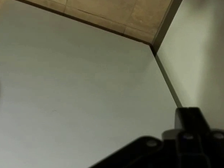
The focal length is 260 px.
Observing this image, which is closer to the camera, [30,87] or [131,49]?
[30,87]

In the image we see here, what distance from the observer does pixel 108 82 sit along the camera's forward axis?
1.04 meters

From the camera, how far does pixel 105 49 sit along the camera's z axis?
1.28 metres

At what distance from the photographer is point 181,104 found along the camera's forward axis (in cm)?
115.6

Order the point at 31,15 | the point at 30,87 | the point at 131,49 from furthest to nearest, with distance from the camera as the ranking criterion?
the point at 131,49 > the point at 31,15 > the point at 30,87

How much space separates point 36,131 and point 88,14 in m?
0.96

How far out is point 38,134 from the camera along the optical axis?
0.70 m

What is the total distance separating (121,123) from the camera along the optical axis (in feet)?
2.81

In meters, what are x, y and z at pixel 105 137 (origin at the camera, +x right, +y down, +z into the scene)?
(-0.018, 0.159, 0.776)

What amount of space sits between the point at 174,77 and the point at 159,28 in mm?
438

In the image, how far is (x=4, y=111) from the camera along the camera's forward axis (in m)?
0.73

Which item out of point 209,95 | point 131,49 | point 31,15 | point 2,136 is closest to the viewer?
point 2,136

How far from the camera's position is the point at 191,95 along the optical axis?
1.11 metres

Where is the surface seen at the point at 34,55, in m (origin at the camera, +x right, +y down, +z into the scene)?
(-0.277, -0.102, 1.006)

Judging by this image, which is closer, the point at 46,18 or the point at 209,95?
the point at 209,95

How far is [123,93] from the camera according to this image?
1.02 m

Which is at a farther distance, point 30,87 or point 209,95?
point 209,95

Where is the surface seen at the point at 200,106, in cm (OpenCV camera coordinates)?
(36.1, 9.1, 103.2)

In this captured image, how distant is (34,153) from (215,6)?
937mm

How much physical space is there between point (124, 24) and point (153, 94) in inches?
24.23

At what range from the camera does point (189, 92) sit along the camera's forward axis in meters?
1.13

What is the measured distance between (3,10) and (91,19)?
1.573 feet

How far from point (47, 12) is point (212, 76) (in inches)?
34.06
